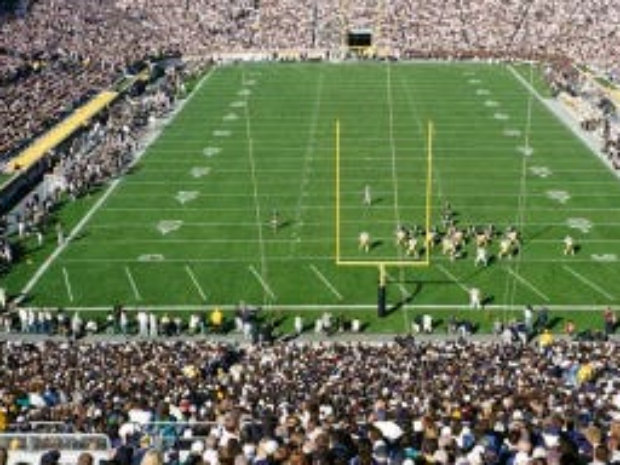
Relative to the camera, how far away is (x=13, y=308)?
2671 cm

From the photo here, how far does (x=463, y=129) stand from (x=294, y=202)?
44.0 feet

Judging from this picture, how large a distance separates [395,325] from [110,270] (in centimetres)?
830

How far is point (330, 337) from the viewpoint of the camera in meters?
25.0

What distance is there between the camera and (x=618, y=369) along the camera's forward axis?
1919 centimetres

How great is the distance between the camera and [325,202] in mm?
35825

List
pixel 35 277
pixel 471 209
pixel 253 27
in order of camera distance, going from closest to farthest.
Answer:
pixel 35 277 < pixel 471 209 < pixel 253 27

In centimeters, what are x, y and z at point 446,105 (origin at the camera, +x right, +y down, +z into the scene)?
(626, -581, 5257)

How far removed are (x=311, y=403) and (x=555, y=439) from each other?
17.3 ft

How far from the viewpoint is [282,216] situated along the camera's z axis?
3426 centimetres

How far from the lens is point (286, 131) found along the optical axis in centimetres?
4656

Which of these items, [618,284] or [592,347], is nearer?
[592,347]

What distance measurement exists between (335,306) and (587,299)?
5.91 m

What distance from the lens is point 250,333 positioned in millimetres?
24764

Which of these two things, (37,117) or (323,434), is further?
(37,117)

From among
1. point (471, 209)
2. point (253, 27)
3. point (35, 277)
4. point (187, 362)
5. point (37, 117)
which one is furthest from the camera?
point (253, 27)

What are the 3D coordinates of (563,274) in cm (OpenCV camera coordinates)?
(630, 106, 2856)

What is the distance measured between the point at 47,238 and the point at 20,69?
2434 cm

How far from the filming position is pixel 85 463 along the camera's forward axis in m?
8.26

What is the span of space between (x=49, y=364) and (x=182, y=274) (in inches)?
387

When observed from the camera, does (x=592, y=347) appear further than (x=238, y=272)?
No

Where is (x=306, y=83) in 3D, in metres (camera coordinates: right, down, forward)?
(-0.19, -7.70, 59.54)

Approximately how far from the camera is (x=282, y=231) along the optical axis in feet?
107
